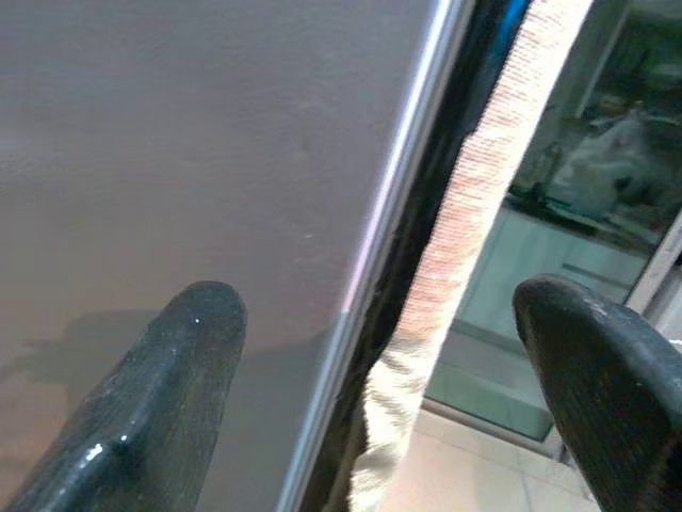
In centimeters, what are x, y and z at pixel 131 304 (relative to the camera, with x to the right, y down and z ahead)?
(-9.8, 2.0, 19.9)

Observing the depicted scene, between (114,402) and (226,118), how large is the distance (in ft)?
0.413

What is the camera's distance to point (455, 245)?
0.547ft

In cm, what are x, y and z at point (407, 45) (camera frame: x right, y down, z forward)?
(2.0, -7.1, 14.2)

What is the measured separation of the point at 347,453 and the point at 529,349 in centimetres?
12.7

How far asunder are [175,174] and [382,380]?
120mm

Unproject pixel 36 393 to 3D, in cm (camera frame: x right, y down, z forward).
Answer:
(-16.6, 7.1, 23.4)

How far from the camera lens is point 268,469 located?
0.216 metres

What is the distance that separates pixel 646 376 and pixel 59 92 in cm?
20.9

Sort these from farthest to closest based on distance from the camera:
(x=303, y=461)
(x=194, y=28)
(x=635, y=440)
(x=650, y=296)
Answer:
(x=650, y=296) > (x=303, y=461) > (x=194, y=28) > (x=635, y=440)

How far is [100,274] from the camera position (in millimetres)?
198

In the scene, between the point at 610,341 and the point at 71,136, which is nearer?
the point at 610,341

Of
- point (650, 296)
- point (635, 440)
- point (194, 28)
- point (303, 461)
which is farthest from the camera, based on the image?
point (650, 296)

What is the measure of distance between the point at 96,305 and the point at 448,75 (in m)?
0.183

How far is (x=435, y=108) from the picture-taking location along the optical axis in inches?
5.82

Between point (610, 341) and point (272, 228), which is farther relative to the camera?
point (272, 228)

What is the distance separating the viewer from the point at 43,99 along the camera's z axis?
17.4 centimetres

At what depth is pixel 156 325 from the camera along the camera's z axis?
0.245 ft

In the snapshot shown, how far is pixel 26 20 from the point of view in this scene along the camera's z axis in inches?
6.46

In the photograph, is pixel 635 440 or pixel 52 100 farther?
pixel 52 100

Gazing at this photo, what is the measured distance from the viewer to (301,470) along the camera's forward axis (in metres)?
0.211

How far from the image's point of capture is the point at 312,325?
184 millimetres
